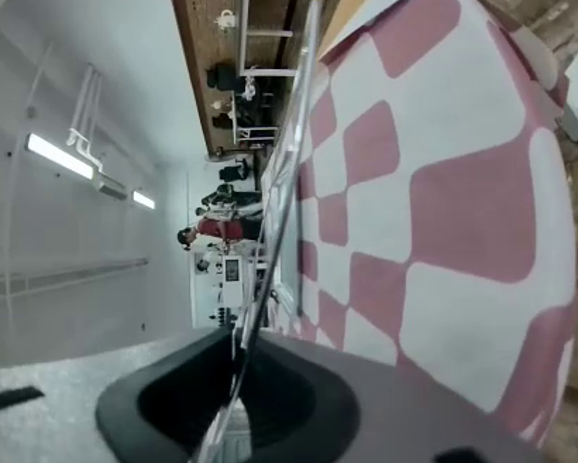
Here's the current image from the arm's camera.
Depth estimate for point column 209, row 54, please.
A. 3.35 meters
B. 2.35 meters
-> B.
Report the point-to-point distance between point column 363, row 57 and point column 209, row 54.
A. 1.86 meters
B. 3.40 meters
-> B.
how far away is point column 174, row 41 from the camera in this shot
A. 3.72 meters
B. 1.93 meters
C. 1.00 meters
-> B.
